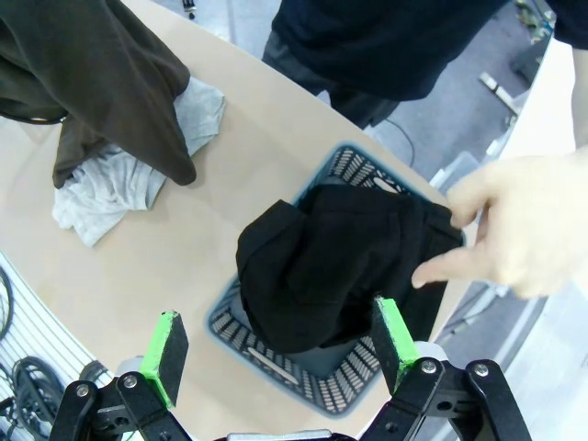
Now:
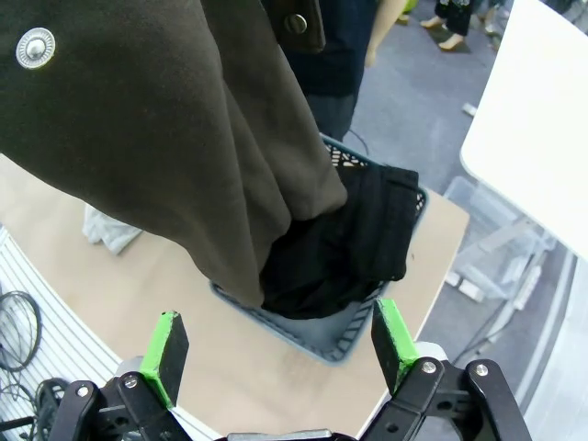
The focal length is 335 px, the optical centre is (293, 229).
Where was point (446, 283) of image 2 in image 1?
hidden
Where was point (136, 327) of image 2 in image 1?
[116, 332]
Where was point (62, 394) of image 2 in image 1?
[39, 375]
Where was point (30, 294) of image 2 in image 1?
[0, 264]
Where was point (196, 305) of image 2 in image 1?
[183, 316]
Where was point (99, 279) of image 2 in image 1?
[73, 273]
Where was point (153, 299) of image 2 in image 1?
[135, 303]
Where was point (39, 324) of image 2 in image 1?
[11, 299]
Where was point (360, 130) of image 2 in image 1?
hidden
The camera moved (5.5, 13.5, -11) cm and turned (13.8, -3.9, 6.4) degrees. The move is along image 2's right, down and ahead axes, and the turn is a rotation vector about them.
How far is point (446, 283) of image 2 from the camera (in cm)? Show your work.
Same point in image 1: hidden, so can't triangulate
Depth by eye ~ 145.5 cm
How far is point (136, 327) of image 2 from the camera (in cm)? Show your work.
Same point in image 1: (116, 332)
Lens distortion: too large to triangulate
Depth by eye ~ 56.0 cm
